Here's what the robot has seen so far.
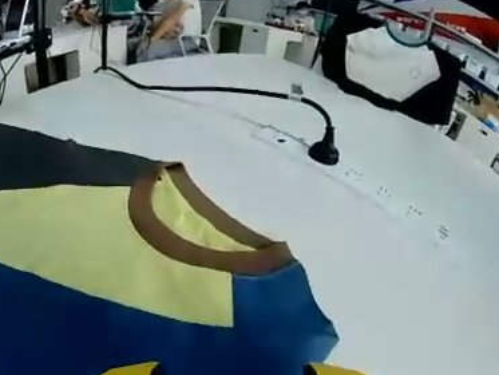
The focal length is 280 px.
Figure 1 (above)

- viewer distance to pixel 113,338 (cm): 11.8
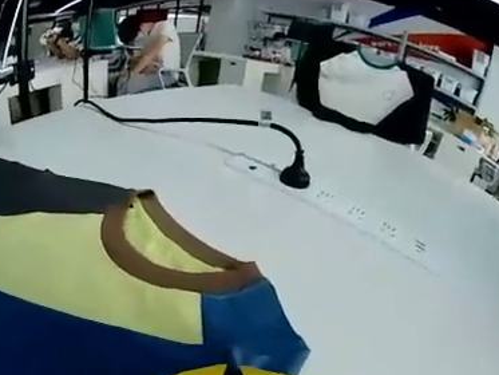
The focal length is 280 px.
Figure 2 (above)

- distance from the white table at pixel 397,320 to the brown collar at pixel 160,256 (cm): 18.5
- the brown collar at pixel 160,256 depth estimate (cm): 18.8
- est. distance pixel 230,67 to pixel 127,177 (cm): 330.5
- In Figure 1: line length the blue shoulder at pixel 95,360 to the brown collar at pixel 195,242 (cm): 10.1
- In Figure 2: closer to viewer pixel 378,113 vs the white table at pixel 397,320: white table at pixel 397,320
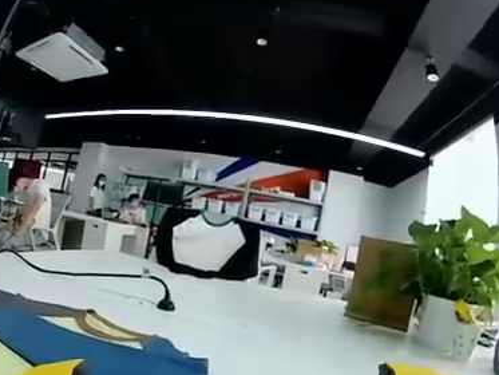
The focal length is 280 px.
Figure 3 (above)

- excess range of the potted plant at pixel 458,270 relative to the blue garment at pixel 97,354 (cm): 23.8
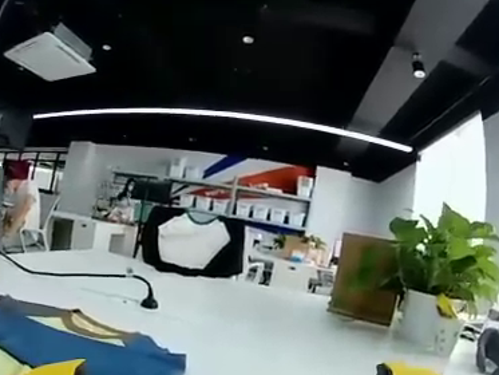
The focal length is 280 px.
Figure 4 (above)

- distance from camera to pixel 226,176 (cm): 555.2
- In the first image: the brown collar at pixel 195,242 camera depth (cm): 18.5
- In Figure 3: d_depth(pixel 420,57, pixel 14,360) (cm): 188.6
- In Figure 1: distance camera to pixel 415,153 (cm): 44.8
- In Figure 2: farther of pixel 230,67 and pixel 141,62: pixel 230,67
